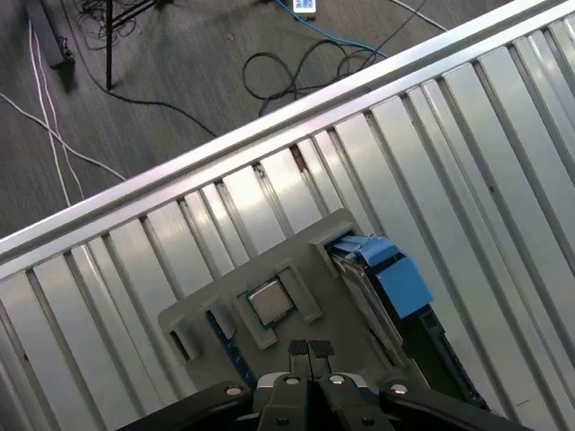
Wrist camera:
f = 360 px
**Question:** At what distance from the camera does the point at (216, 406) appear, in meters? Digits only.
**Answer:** 0.101

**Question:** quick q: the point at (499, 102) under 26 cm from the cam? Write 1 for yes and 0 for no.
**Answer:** 0

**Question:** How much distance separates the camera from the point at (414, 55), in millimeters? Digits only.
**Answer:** 348

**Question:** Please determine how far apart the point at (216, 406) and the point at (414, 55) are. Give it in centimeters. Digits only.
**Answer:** 35.9

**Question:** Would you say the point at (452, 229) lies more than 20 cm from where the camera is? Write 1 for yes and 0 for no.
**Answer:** 1

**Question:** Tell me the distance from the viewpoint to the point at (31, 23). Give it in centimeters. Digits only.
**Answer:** 114.2

